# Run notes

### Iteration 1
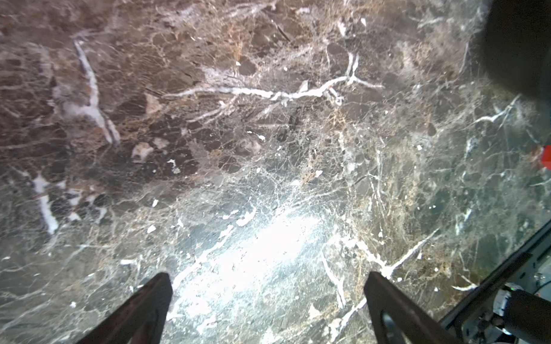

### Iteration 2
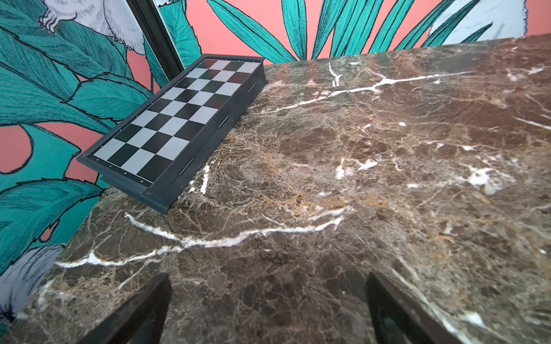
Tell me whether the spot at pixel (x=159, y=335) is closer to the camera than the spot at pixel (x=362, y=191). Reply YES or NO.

YES.

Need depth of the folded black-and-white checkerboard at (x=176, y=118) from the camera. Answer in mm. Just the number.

240

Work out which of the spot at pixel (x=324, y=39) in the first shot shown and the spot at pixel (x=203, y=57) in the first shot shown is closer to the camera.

spot at pixel (x=203, y=57) in the first shot shown

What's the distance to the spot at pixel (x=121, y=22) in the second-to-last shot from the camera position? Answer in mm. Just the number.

145

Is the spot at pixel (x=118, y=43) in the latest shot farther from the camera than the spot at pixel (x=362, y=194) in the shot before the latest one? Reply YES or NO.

YES.

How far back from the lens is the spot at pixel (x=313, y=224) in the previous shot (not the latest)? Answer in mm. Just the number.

214

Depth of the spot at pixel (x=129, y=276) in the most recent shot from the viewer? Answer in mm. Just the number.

175

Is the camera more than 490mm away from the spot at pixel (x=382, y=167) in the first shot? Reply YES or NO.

NO.

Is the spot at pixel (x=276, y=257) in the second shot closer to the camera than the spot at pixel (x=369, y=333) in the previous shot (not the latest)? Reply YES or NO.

YES.

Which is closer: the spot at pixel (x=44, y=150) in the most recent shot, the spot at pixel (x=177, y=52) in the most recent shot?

spot at pixel (x=44, y=150) in the most recent shot

